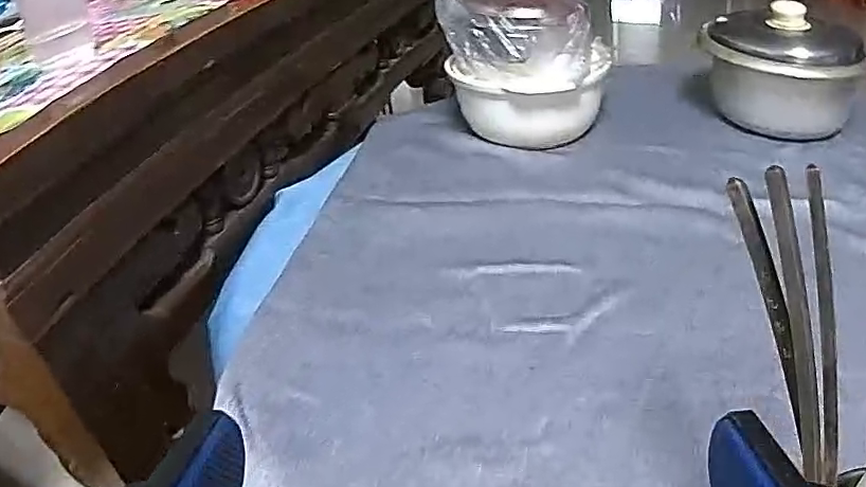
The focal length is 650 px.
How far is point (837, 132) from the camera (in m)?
0.689
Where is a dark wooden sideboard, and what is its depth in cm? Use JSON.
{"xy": [46, 263], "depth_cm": 35.4}
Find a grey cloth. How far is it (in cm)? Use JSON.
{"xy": [492, 363], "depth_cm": 43.7}
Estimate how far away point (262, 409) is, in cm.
41.1
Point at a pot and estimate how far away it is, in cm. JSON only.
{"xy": [787, 76], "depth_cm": 62.7}
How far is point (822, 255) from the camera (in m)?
0.213
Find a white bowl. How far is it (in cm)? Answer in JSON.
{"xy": [504, 114], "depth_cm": 67.0}
